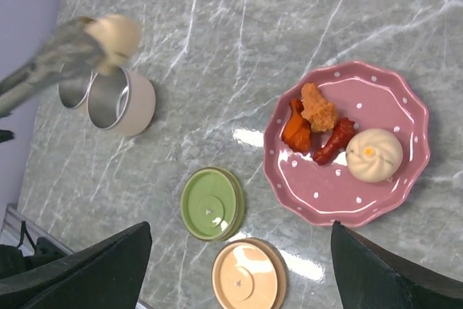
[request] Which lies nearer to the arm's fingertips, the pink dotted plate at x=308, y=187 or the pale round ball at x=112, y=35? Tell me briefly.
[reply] Should be the pale round ball.
